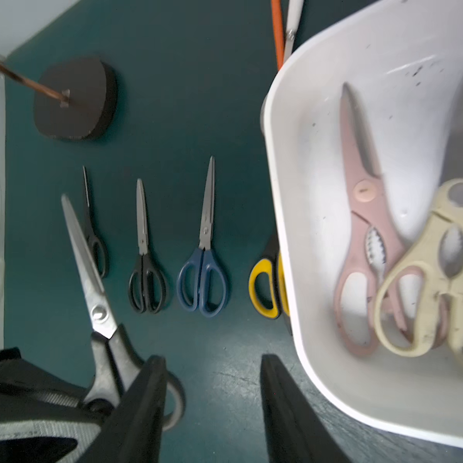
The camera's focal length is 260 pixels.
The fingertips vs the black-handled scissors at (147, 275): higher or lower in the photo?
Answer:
lower
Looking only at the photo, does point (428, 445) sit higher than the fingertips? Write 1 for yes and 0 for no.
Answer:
0
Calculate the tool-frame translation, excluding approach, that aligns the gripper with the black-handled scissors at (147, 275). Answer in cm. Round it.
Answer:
left: 8 centimetres, down: 12 centimetres
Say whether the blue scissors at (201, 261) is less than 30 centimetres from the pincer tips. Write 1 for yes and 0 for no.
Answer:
1
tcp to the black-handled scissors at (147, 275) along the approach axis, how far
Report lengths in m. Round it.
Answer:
0.21 metres
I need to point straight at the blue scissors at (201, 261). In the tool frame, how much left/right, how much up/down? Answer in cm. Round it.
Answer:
left: 1 centimetre, down: 8 centimetres
